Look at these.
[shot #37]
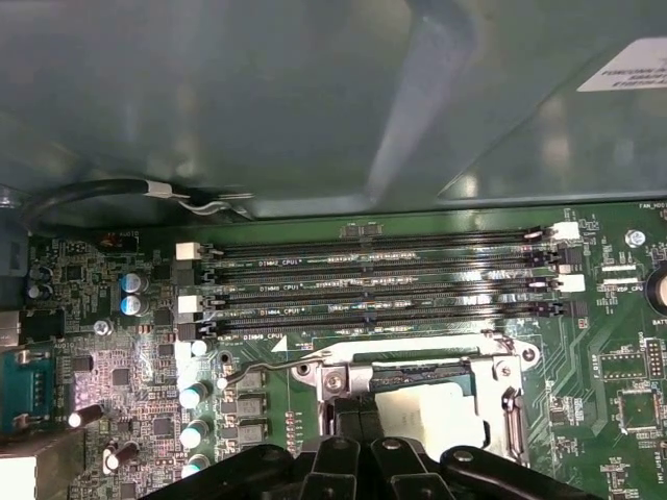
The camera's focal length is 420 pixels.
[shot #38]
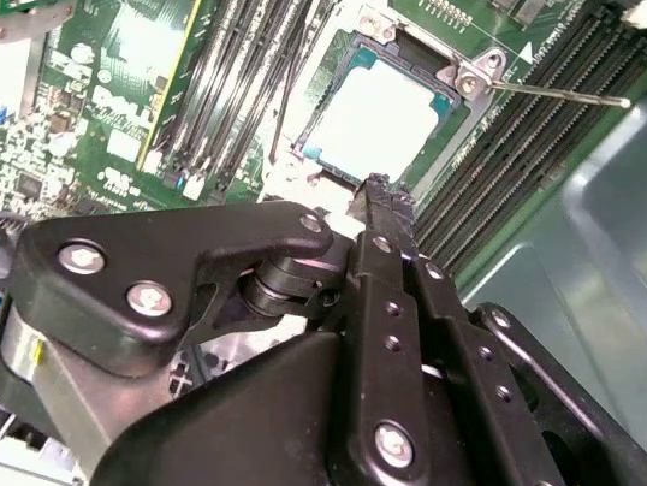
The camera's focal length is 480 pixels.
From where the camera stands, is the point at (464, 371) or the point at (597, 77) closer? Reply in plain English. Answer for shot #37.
The nearer one is the point at (597, 77).
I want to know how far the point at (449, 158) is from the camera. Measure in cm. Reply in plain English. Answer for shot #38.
Estimated at 21.5cm.
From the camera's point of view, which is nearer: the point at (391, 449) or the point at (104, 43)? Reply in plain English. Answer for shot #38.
That's the point at (391, 449).
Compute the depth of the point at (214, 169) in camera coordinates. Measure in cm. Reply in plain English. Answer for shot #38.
I'd say 22.1cm.
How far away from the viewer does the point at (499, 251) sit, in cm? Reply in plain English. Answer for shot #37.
Estimated at 17.4cm.
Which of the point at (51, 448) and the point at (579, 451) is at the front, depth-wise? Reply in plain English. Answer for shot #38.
Should be the point at (579, 451).
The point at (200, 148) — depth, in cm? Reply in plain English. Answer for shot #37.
Depth: 10.5cm.
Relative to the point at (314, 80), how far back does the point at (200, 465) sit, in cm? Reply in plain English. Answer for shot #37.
Around 8.9cm, I think.
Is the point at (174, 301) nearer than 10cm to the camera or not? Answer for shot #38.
yes
